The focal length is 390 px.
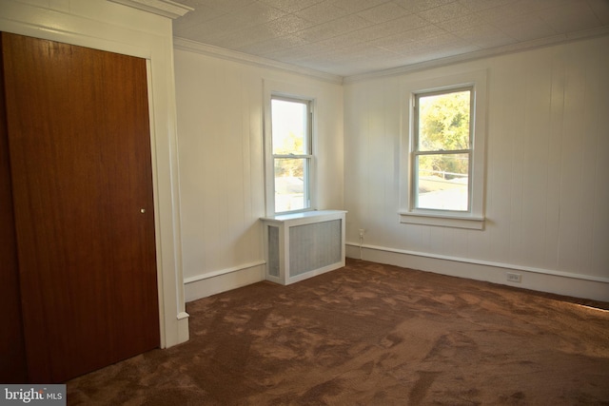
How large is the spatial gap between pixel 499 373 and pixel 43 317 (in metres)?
2.77

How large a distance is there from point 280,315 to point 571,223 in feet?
9.44

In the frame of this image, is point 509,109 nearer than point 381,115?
Yes

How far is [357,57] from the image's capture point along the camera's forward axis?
4301mm

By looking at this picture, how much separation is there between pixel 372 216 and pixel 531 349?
2.72 m

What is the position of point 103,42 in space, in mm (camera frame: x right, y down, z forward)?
(-1265, -1010, 2463)

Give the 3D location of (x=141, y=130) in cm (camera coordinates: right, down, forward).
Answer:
(-111, -49, 266)

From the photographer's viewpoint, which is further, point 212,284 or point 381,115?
point 381,115

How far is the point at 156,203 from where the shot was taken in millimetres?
2750

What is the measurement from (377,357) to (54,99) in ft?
8.49

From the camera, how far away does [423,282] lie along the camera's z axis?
14.0 ft

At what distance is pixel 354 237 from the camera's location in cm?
545

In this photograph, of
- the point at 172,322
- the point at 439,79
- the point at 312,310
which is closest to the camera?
the point at 172,322

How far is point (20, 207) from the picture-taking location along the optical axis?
2199 millimetres

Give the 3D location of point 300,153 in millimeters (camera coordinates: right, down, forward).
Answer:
(-54, -626, 4961)

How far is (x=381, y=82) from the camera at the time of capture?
4.99 meters

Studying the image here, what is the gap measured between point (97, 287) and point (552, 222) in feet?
13.1

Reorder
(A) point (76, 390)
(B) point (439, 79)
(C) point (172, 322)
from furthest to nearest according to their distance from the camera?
(B) point (439, 79)
(C) point (172, 322)
(A) point (76, 390)

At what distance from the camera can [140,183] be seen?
2.67m

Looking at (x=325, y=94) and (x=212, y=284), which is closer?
(x=212, y=284)

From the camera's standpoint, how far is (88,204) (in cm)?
245

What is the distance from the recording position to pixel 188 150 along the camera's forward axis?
377cm

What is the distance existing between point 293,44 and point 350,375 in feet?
9.78
